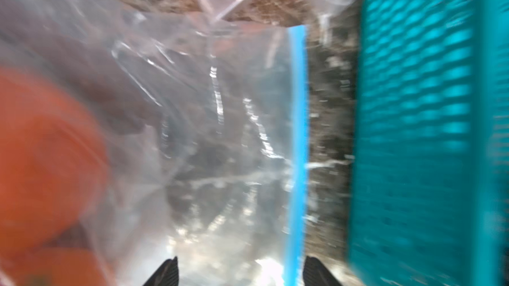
Aligning the TCP with the blue zip strip at (x=296, y=140) requires a shift to the right.
To be aimed dead at the blue zip strip at (x=296, y=140), I should move in my camera view up.
Measured along the approach axis, the fingertips are short of the blue zip strip at (x=296, y=140) by 10.7 centimeters.
